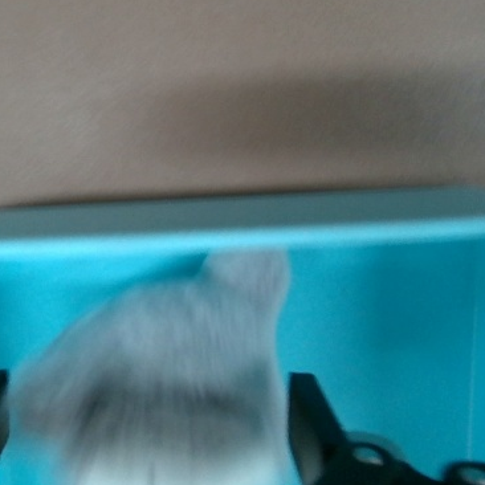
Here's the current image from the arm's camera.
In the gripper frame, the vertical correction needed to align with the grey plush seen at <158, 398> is 5 millimeters up.
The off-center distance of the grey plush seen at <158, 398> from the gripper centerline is 3 millimeters right.
